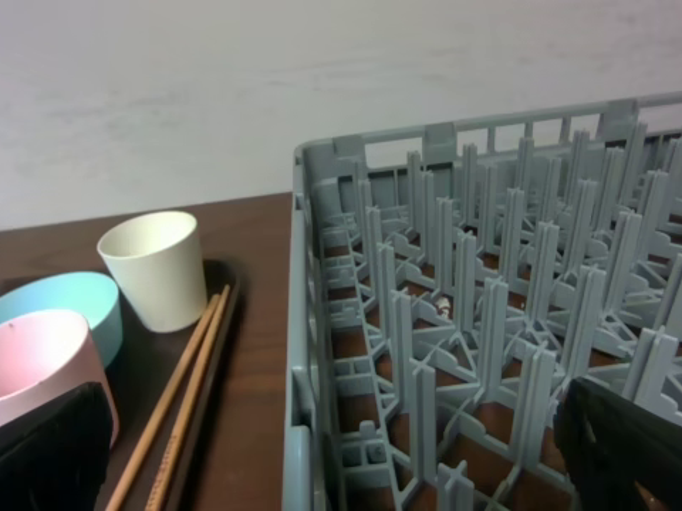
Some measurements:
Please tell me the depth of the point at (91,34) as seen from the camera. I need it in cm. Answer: 50.0 centimetres
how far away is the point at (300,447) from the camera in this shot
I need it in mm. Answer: 162 millimetres
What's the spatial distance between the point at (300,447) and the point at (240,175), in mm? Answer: 480 millimetres
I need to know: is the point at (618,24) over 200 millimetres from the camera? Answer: Yes
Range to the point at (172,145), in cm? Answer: 57.0 centimetres
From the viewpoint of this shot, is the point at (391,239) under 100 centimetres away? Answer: Yes
